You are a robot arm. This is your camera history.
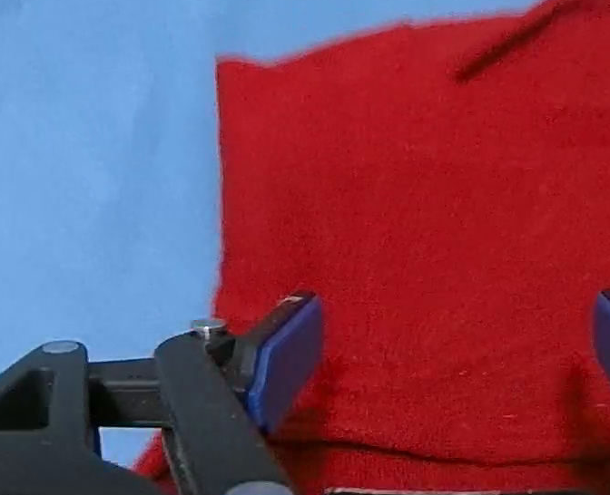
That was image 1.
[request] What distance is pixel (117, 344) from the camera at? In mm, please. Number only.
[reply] 207
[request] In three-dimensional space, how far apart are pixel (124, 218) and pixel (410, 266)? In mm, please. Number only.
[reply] 105
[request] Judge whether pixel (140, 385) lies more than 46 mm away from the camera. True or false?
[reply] True.
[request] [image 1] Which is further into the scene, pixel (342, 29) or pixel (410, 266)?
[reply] pixel (342, 29)
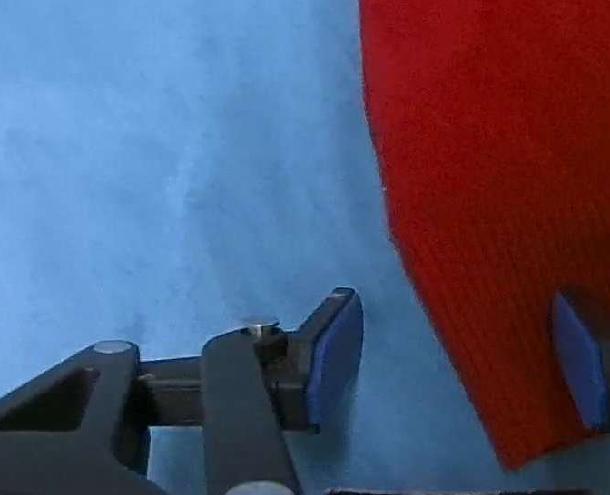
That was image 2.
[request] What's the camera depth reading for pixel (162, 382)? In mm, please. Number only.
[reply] 101
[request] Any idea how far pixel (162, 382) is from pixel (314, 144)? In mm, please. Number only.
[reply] 88
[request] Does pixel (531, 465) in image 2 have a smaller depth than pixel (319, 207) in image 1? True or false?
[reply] True.
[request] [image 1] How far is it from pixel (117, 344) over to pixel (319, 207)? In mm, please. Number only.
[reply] 79
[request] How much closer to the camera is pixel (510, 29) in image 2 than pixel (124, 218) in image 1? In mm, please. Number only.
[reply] 60
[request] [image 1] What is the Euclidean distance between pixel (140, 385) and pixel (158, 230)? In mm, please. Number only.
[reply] 135
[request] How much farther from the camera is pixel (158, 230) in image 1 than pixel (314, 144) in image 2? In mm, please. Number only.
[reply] 61
